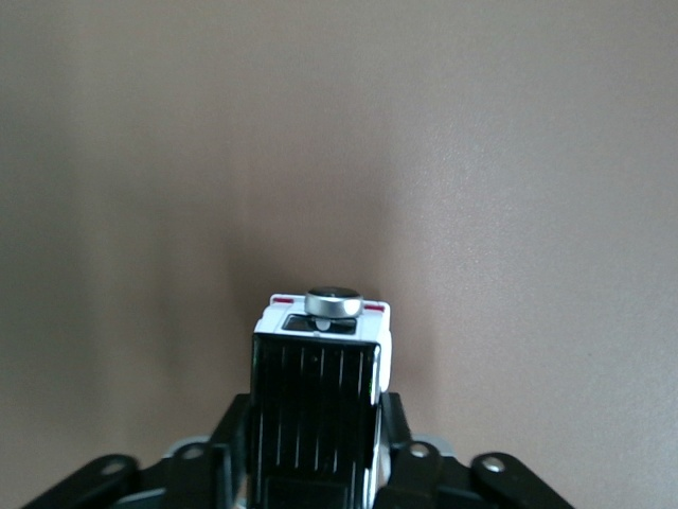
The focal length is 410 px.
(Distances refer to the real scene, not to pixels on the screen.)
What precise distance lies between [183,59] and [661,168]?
199 millimetres

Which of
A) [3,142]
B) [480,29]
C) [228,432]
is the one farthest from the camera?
[3,142]

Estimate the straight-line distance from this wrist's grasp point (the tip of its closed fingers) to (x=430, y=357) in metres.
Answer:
0.05

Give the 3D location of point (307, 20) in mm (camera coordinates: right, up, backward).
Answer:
(-14, 98, -167)

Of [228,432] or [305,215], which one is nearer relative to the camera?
[228,432]

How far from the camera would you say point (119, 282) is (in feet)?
0.60

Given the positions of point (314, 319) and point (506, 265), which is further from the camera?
point (506, 265)

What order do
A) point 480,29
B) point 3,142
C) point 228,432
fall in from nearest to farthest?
point 228,432
point 480,29
point 3,142

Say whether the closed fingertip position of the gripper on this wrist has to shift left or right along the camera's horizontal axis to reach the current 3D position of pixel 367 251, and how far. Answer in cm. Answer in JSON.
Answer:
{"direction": "right", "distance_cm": 2.1}

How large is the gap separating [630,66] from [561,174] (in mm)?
47

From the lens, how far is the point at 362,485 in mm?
140

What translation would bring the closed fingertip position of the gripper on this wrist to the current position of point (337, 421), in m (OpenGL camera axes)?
(0.009, 0.007, 0.025)

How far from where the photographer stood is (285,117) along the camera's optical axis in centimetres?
17.1

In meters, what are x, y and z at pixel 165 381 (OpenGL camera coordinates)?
(-0.081, -0.056, -0.187)

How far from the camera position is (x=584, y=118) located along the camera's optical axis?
161mm

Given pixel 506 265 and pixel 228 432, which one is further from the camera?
pixel 506 265

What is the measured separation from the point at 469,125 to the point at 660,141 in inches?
2.91

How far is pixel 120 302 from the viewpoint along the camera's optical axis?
185 millimetres

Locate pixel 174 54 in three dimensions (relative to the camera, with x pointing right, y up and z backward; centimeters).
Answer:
(-7.1, 8.7, -17.3)

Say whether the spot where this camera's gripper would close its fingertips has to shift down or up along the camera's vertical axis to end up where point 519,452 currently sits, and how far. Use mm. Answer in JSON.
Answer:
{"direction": "down", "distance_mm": 21}

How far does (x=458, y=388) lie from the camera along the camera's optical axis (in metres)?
0.18

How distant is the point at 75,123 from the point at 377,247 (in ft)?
0.47

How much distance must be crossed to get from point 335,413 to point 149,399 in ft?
0.33

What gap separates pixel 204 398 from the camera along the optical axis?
0.611 feet

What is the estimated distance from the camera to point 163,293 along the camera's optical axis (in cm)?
18.3

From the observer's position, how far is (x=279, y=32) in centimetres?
16.8
